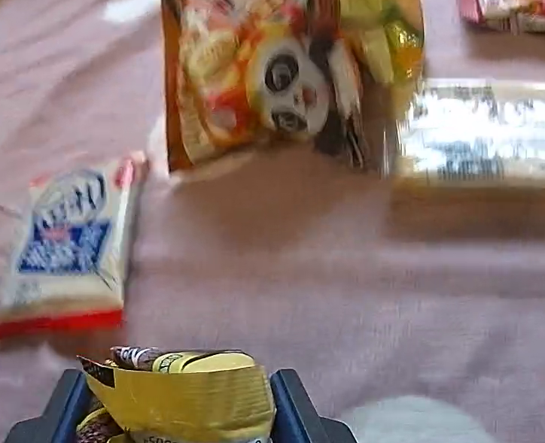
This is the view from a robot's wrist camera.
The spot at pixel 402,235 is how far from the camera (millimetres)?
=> Relative to the camera, the spot at pixel 402,235 sits at a depth of 163 millimetres.
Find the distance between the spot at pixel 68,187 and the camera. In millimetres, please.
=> From the lens, the spot at pixel 68,187 is about 206 millimetres away.
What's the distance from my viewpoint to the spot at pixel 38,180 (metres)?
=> The spot at pixel 38,180 has a depth from the camera of 0.231 metres.
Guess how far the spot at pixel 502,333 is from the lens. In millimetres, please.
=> Seen from the camera, the spot at pixel 502,333 lies at a depth of 134 millimetres.
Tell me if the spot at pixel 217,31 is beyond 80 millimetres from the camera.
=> yep
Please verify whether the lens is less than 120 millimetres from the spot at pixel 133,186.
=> nope
